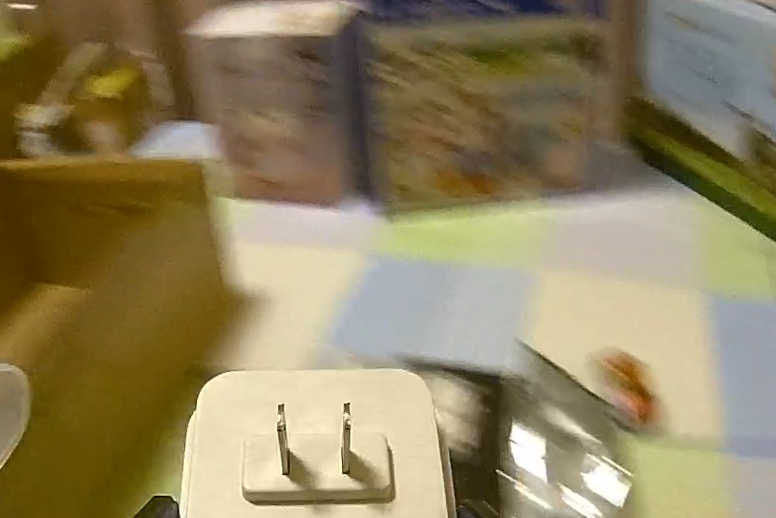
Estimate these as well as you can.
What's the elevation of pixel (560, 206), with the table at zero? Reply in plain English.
Measured up from the table, pixel (560, 206) is at 0.0 centimeters.
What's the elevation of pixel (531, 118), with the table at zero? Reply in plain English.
Measured up from the table, pixel (531, 118) is at 9.2 centimeters.
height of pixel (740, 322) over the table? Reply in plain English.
Measured up from the table, pixel (740, 322) is at 0.0 centimeters.
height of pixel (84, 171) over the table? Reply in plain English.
Pixel (84, 171) is 12.0 centimeters above the table.
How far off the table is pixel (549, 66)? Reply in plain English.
Pixel (549, 66) is 14.2 centimeters above the table.
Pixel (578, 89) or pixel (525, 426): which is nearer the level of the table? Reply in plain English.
The one that's lower is pixel (525, 426).
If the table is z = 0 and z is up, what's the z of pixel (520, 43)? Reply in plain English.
Measured up from the table, pixel (520, 43) is at 16.5 centimeters.
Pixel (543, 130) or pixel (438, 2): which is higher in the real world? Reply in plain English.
The one that's higher is pixel (438, 2).
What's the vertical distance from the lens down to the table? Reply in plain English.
The camera is 31.8 centimeters above the table.
